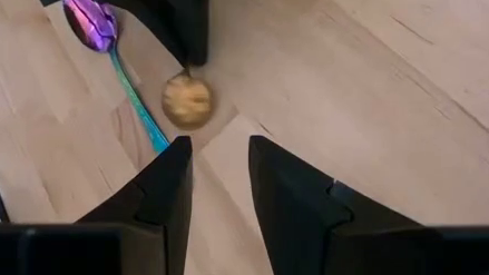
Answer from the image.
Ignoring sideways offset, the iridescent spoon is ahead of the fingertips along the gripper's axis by 21 centimetres.
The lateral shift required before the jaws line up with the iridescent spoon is 10 centimetres left.
